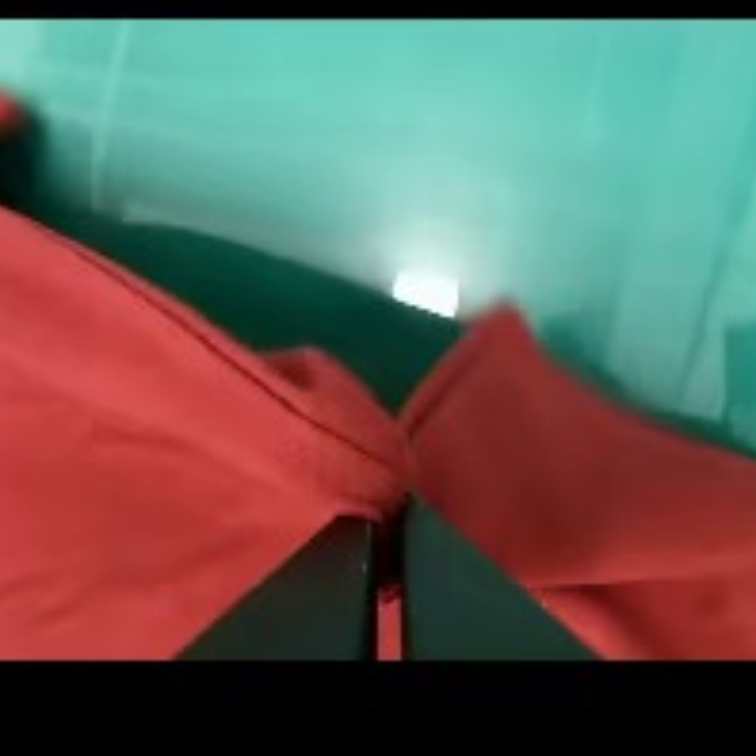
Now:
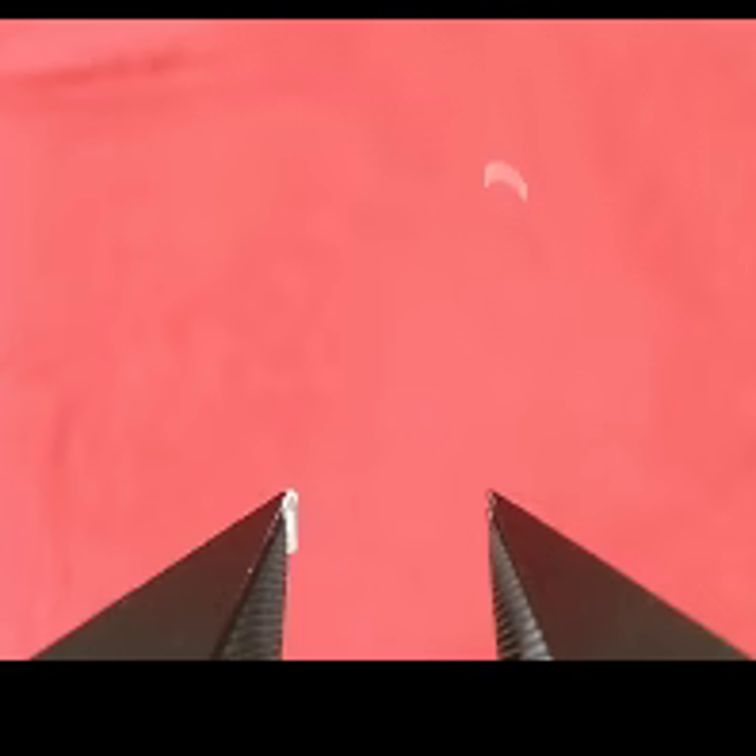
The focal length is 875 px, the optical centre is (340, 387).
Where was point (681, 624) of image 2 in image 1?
on the gripper
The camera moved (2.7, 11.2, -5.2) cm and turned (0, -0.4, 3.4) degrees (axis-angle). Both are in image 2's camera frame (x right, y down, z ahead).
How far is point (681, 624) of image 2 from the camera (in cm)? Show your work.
In image 1: it moves with the camera, so can't triangulate
Depth ≈ 11.6 cm
